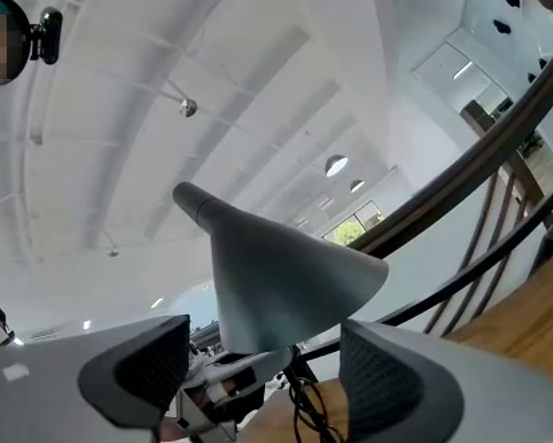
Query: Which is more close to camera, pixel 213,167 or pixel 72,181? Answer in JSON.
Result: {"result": "pixel 72,181"}
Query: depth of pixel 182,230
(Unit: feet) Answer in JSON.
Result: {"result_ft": 17.1}
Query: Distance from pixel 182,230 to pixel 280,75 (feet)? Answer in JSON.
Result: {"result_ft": 14.5}
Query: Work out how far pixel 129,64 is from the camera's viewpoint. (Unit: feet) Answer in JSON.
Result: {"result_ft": 5.3}
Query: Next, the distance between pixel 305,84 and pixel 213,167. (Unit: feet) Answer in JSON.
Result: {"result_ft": 8.2}
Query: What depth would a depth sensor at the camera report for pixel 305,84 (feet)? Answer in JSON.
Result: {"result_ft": 11.5}
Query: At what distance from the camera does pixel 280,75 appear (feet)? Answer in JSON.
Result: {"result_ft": 9.9}
